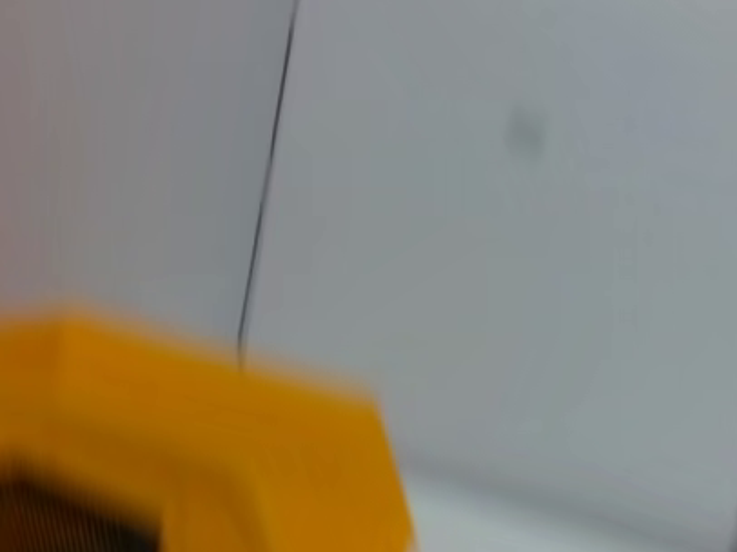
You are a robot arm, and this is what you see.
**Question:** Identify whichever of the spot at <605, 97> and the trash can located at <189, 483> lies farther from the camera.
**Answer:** the spot at <605, 97>

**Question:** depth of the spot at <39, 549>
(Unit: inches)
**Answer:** approximately 15.3 in

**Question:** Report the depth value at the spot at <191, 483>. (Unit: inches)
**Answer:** approximately 16.8 in

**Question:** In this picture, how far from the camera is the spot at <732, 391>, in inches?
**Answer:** approximately 31.8 in

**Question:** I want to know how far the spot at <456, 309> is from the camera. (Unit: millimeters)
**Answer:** approximately 856 mm

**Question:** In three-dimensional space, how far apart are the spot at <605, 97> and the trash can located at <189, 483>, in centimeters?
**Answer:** approximately 50.6 cm

